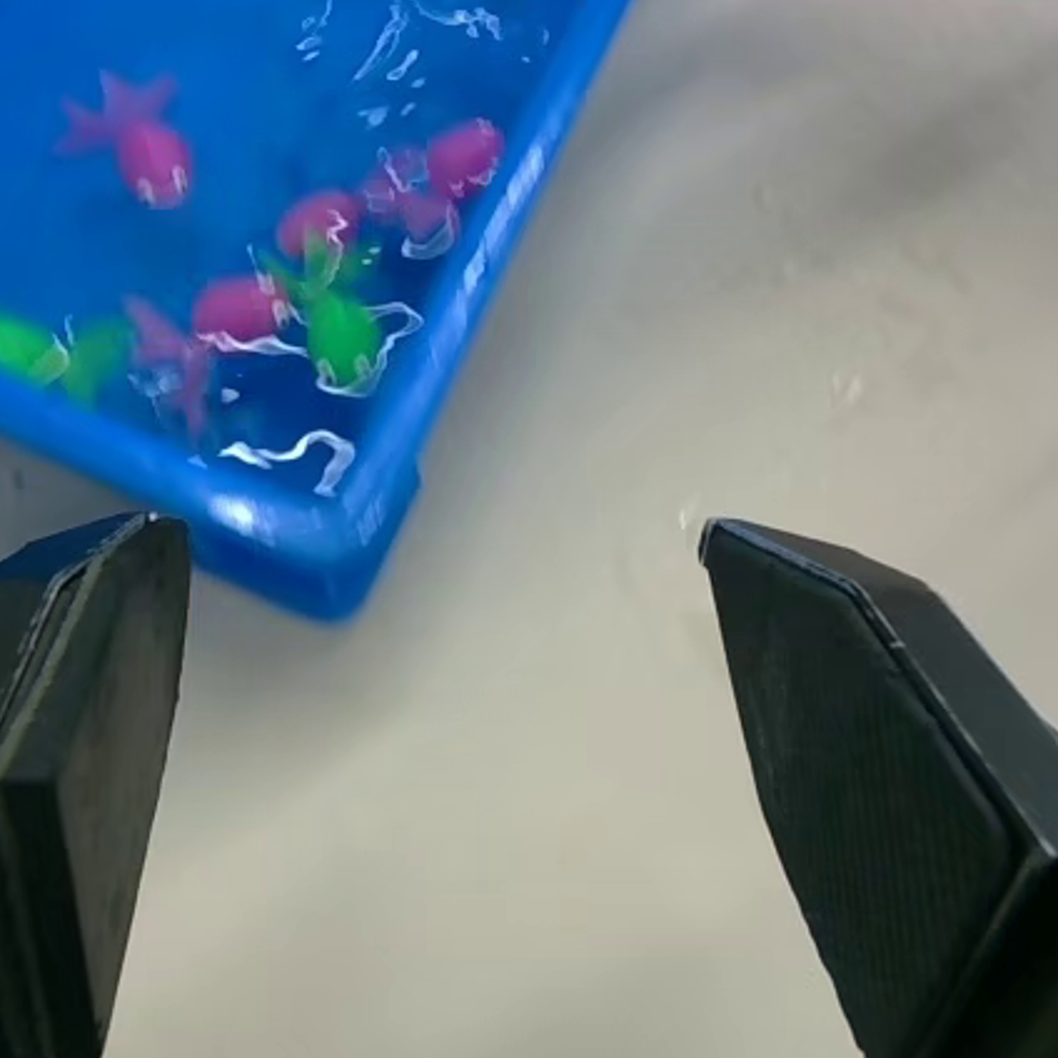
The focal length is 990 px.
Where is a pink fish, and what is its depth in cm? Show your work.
Location: (153, 153)
Edges: (66, 135), (186, 145)
Apparent span = √((186 − 66)² + (145 − 135)²) = 120 px
Physical span ≈ 3.0 cm
Depth = focal length × physical span ÷ apparent span = 990 × 3.0 ÷ 120 = 24.8 cm
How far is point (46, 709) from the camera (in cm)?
6.2
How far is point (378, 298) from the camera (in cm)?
22.7
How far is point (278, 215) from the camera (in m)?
0.232
